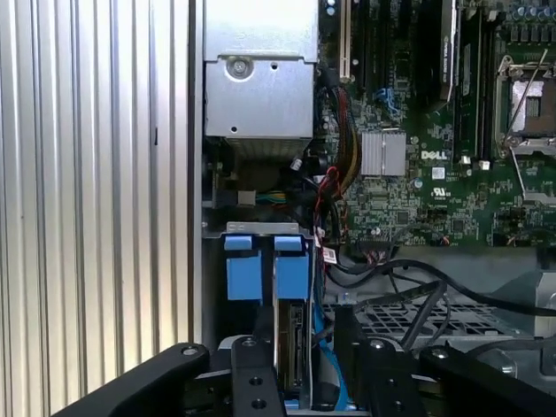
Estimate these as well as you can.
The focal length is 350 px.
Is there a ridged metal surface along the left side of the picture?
Yes, there is.
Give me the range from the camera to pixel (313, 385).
0.23m
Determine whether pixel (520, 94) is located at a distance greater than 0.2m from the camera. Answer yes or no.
Yes
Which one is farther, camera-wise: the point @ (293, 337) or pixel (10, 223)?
Pixel (10, 223)
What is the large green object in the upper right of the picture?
A computer motherboard.
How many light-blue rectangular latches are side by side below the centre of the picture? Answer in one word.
Two
